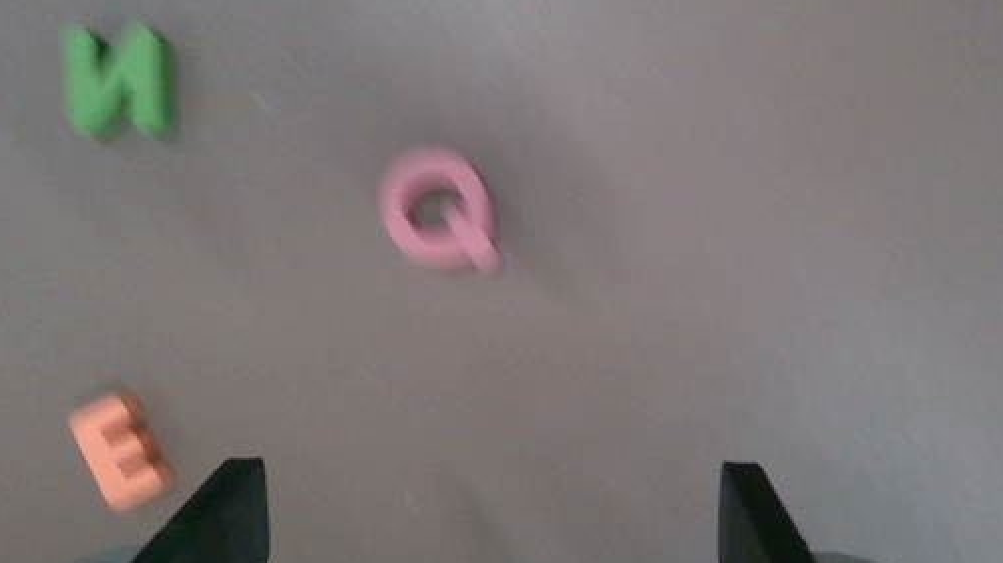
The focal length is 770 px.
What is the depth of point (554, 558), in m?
0.24
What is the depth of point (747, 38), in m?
0.23
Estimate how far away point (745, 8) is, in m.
0.23
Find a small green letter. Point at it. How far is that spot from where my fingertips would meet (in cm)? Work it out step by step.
Where the fingertips would meet: at (493, 504), depth: about 16.4 cm
Small green letter: at (118, 80), depth: about 23.8 cm
Forward = object depth - fingertip depth = 23.8 - 16.4 = 7.4 cm
Right of the fingertips: about -12.1 cm
Down from the fingertips: about -10.4 cm
Total distance = sqrt(forward^2 + right^2 + down^2) = sqrt(7.4^2 + (-12.1)^2 + (-10.4)^2) = 17.6 cm
